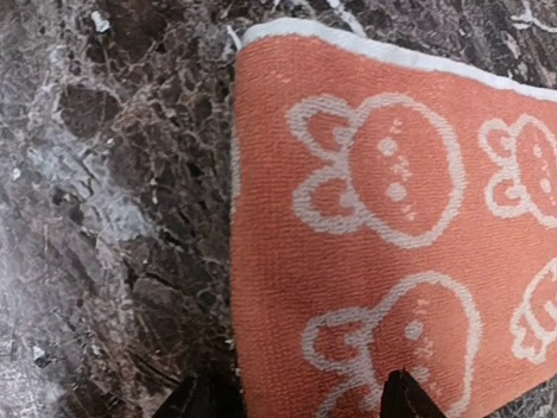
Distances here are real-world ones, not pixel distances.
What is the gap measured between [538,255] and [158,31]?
161 millimetres

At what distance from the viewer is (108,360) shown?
0.317 feet

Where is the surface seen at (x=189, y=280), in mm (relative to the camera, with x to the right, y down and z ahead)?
(-24, 20, 108)

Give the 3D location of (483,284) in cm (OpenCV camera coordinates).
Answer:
(7.0, 2.7, 12.6)

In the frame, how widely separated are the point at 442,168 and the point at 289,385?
3.26 inches

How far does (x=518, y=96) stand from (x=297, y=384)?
0.470 ft

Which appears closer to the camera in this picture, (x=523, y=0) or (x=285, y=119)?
(x=285, y=119)

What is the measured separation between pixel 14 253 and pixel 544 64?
0.260m

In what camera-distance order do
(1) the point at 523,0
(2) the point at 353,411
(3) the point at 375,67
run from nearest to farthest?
1. (2) the point at 353,411
2. (3) the point at 375,67
3. (1) the point at 523,0

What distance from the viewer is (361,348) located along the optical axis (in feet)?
0.345

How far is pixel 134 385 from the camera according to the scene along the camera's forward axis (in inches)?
3.87

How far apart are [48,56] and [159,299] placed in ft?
0.251

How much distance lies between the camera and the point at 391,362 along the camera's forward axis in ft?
0.355

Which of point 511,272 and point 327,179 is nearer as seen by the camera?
point 327,179

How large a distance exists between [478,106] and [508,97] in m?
0.024

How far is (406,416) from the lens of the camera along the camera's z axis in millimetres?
76

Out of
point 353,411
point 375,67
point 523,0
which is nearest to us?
point 353,411

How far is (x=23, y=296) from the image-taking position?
0.298ft

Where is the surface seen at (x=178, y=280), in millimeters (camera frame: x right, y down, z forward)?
(-27, 19, 106)

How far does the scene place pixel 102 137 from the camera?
104 millimetres

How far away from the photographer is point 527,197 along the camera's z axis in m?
0.140

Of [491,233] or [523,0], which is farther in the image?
[523,0]

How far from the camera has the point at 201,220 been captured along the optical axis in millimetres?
111
